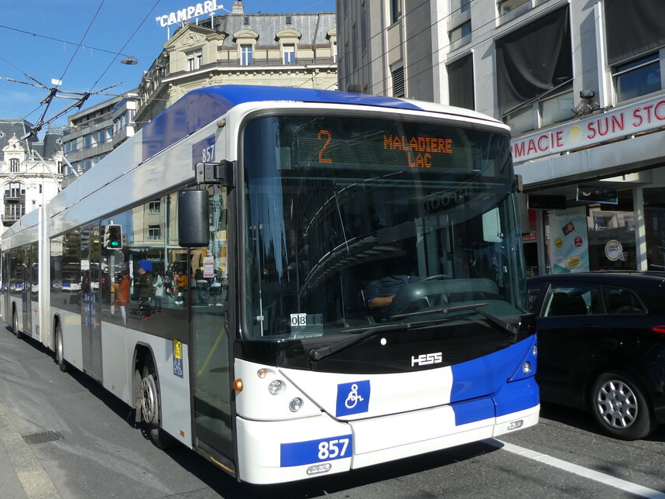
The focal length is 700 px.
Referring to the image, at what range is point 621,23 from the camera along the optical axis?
1473 centimetres

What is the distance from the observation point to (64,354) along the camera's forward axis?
10862 millimetres

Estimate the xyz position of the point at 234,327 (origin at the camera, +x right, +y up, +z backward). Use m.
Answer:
(-0.63, -0.50, -4.50)

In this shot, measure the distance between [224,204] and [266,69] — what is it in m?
47.5

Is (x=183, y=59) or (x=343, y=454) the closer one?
(x=343, y=454)

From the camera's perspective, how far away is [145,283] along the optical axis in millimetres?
6476

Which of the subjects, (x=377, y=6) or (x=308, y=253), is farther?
(x=377, y=6)

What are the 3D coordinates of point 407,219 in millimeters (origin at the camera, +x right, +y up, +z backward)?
(525, 210, -4953)

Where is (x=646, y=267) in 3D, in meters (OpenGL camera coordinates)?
(6.57, -0.38, -14.97)

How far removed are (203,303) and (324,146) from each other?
56.6 inches

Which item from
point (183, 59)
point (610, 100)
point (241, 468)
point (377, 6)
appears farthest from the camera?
point (183, 59)

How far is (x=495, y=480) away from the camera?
209 inches

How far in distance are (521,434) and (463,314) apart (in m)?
2.21

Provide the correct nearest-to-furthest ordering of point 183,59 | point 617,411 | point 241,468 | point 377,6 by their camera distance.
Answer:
point 241,468
point 617,411
point 377,6
point 183,59

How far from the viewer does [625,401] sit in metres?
6.41

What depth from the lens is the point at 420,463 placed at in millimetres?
5787

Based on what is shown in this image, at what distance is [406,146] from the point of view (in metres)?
5.09

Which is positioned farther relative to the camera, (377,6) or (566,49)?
(377,6)

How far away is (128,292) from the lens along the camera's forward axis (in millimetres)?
7047

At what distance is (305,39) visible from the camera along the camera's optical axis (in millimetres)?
53869

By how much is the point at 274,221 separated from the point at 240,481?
1.75 metres

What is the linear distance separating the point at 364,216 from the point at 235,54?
1893 inches

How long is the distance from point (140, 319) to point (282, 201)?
2.78 m
